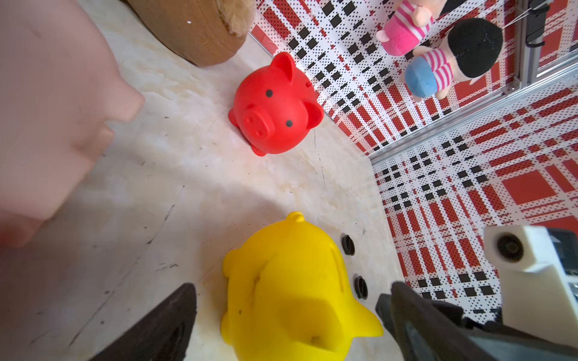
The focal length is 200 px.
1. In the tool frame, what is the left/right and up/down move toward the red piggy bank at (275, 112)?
Left: 1.8 centimeters, up: 4.8 centimeters
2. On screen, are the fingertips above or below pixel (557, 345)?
Above
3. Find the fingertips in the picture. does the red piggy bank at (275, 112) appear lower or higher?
Higher
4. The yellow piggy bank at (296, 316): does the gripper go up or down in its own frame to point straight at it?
Down
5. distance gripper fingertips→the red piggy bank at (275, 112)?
Approximately 17.8 centimeters
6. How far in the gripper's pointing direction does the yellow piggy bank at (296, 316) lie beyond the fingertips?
Approximately 1.1 centimeters
